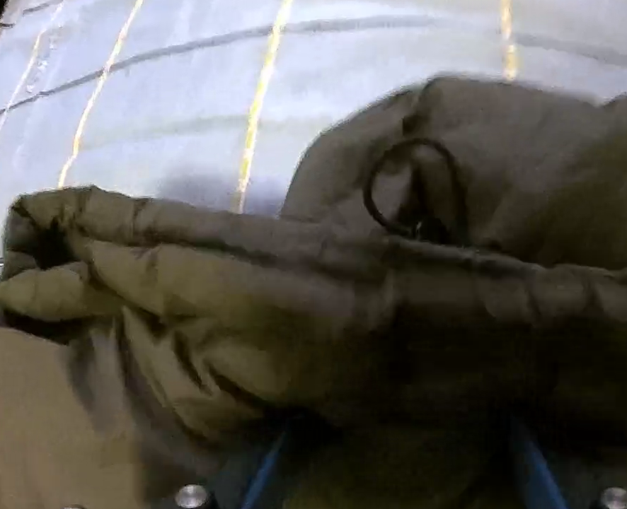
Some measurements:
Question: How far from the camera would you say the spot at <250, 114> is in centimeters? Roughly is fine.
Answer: 27cm.

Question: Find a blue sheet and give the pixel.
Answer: <188, 30>

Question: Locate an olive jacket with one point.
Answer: <542, 292>

